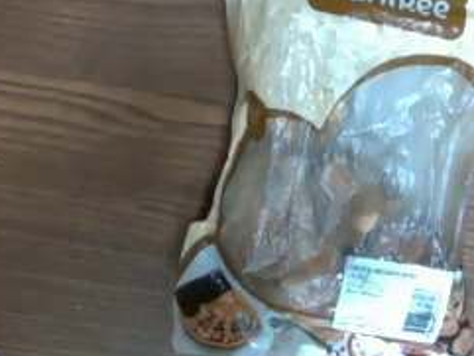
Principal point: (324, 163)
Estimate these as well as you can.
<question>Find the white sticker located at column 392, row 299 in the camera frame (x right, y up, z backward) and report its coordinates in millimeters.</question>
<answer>[29, -61, -289]</answer>
